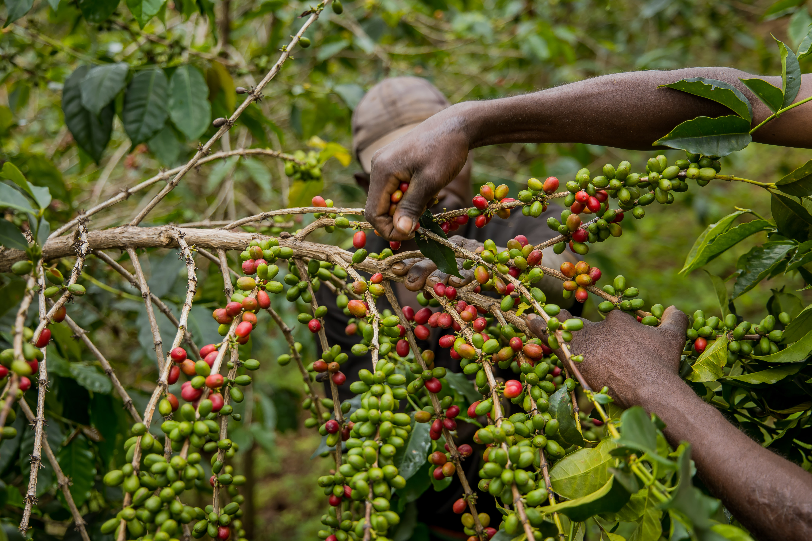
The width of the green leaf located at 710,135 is 3.7 centimetres.
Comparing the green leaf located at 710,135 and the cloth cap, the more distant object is the cloth cap.
